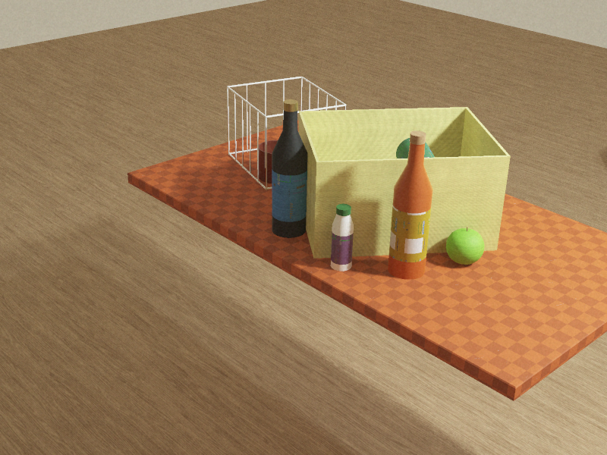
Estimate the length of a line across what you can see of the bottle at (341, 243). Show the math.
Physical size ≈ 14.1 cm
Edge pixels: (341, 270), (343, 204)
Apparent size = √((343 − 341)² + (270 − 204)²) = 66 px
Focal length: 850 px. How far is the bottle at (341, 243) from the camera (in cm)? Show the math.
Distance from the camera = focal length × physical size / apparent size = 850 × 14.1 / 66 = 181.6 cm
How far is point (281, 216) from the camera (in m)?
1.847
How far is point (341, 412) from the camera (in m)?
2.528
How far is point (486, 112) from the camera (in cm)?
490.7
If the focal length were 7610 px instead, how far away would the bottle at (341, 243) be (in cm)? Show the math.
Distance from the camera = focal length × physical size / apparent size = 7610 × 14.1 / 66 = 1625.8 cm
